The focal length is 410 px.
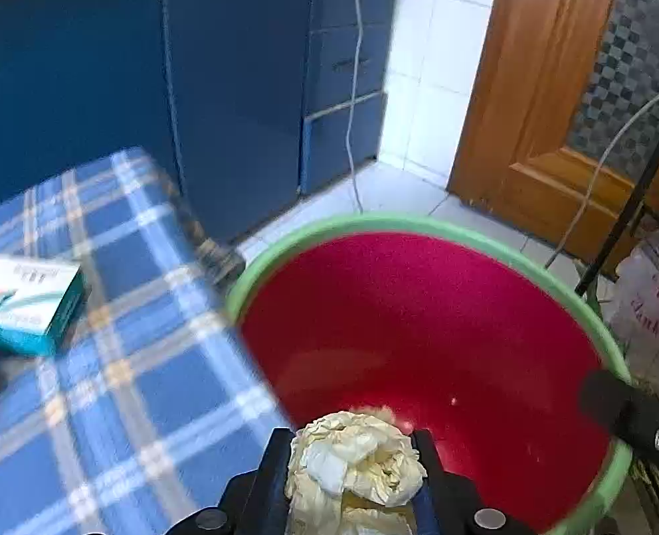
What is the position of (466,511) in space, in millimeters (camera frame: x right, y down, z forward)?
(30, 52, 74)

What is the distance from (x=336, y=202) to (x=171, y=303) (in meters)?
1.059

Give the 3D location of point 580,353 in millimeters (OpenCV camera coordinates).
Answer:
(168, 52, 233)

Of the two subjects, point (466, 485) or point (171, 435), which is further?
point (171, 435)

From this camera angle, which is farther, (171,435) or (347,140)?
(347,140)

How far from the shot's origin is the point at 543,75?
0.883 meters

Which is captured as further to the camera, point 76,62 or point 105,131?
point 105,131

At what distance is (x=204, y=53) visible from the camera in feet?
2.201

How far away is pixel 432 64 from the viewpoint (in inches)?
43.92

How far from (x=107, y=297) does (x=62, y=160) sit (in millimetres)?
498

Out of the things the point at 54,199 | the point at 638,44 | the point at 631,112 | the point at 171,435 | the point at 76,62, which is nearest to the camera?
the point at 171,435

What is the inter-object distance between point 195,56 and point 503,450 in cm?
76.9

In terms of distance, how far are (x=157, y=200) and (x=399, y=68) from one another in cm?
114.0

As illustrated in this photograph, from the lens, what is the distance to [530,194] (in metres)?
1.091

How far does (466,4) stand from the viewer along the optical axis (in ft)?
3.080

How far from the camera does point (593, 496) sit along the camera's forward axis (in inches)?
5.46

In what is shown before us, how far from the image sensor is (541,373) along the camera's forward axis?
27.7cm

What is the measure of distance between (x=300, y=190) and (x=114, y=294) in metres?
1.007

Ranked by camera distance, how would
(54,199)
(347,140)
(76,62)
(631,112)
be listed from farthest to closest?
1. (347,140)
2. (631,112)
3. (76,62)
4. (54,199)

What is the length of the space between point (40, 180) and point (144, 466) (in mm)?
584

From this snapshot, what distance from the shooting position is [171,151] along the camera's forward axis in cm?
73.2

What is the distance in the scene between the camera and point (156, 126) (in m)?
0.674

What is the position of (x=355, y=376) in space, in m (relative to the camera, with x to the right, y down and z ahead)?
(0.025, 0.106, 0.390)
